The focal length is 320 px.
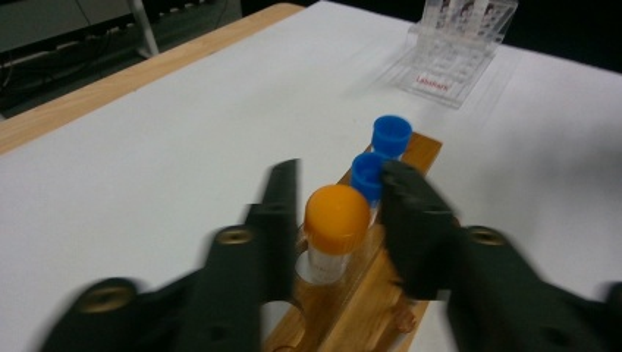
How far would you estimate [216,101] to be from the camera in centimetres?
36.5

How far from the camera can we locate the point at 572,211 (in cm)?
26.1

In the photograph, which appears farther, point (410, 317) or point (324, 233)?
point (410, 317)

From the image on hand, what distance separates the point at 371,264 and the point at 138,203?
208mm

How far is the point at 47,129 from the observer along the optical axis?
13.83 inches

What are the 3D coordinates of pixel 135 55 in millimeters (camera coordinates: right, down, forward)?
(-963, -669, 1738)

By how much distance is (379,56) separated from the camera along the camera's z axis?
44.6 cm

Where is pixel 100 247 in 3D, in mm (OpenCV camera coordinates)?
(-154, 52, 231)

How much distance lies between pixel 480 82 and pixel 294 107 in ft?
0.791

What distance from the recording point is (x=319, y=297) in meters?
0.122

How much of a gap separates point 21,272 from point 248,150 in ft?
0.619

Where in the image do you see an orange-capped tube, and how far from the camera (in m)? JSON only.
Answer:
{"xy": [336, 220], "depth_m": 0.088}

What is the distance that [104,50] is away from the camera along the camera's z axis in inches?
69.45

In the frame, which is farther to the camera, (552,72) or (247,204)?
(552,72)

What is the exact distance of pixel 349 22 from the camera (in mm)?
532

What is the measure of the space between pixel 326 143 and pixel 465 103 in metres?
0.180

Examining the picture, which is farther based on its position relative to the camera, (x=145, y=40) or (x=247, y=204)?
(x=145, y=40)

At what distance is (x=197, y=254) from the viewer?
229 millimetres
